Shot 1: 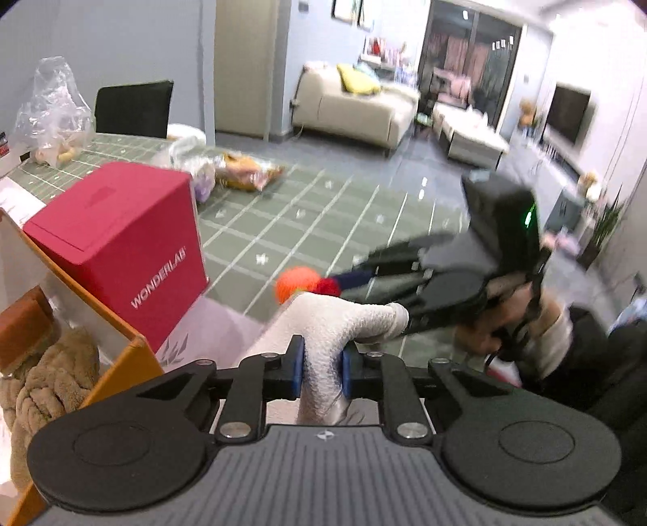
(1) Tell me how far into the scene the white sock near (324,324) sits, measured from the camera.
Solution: 0.4 ft
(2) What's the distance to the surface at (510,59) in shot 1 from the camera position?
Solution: 10.7 ft
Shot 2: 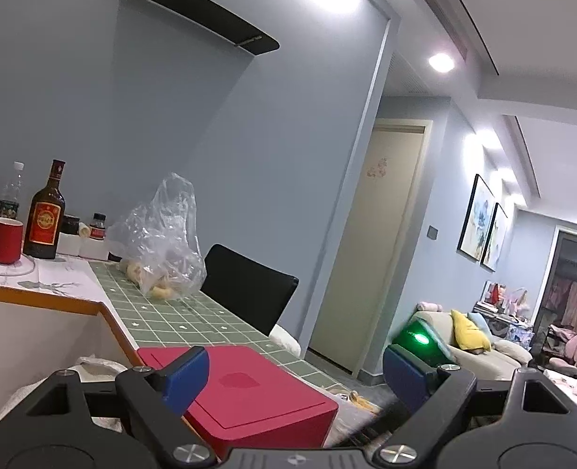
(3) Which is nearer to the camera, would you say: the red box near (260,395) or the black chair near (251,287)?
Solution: the red box
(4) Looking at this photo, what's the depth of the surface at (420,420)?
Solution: 0.2 ft
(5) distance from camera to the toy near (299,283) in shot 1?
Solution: 0.8 ft
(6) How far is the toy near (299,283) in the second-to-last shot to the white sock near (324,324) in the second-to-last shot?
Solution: 0.4 ft
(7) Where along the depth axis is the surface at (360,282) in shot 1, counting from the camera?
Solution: 0.9 ft
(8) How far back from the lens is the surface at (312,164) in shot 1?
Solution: 7.2 ft
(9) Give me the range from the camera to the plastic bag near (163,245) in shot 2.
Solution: 2.6 ft
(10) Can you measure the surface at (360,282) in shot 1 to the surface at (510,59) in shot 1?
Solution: 17.7 ft
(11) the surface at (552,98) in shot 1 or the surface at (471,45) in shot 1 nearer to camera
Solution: the surface at (552,98) in shot 1
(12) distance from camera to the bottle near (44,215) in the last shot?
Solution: 2.4 ft
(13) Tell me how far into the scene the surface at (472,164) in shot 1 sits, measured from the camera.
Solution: 8.7 ft
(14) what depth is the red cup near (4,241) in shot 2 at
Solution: 1.9 ft
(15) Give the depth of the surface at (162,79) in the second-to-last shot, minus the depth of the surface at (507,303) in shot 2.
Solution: -10.3 ft
